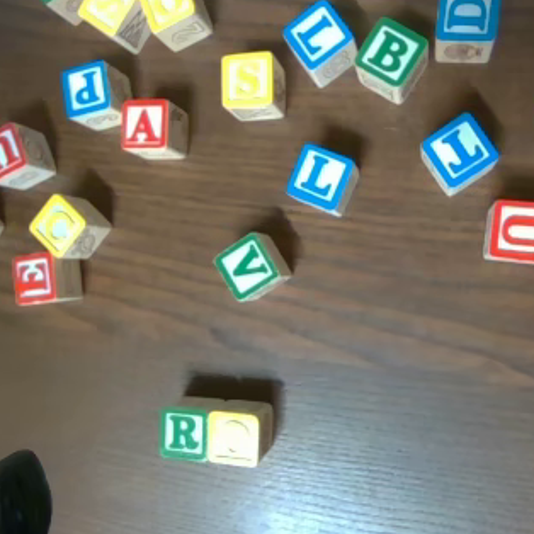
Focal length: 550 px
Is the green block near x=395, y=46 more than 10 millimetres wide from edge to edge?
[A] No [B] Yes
B

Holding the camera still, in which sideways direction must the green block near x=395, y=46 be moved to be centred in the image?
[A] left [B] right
A

